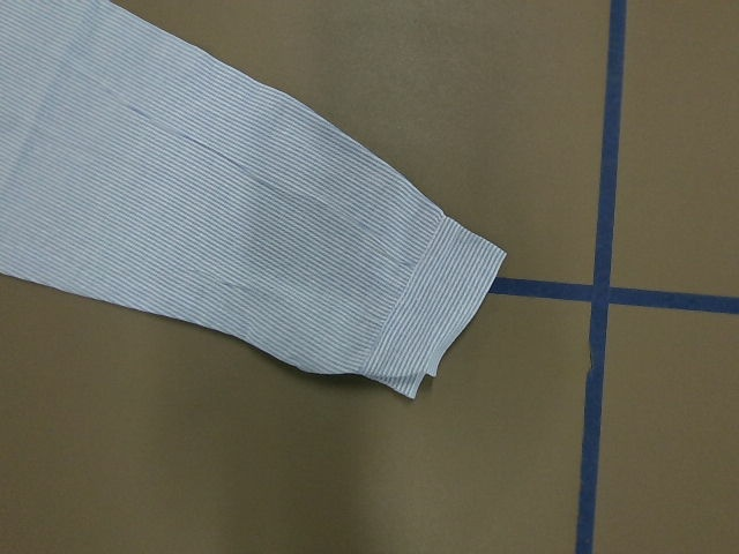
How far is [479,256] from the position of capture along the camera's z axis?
315 millimetres

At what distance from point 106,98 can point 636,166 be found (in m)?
0.325

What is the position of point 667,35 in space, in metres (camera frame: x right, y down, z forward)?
(0.183, -0.148, 0.328)

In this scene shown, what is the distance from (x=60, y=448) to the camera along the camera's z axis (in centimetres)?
31.5

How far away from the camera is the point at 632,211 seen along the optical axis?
0.322 metres

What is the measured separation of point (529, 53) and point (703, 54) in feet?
0.354

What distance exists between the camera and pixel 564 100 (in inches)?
12.84

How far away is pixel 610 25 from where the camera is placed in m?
0.329

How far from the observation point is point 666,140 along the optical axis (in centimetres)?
32.5

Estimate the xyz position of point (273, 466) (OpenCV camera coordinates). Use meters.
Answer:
(-0.058, 0.113, 0.315)

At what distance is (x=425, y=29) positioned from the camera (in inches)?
12.95

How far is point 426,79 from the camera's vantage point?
32.7 centimetres

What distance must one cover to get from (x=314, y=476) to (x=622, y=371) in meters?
0.193

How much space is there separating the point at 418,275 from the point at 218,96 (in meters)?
0.163

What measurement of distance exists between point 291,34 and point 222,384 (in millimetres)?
218

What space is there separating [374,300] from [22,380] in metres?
0.215

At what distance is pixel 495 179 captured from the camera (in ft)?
1.064

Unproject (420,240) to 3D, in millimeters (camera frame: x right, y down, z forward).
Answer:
(30, -21, 318)
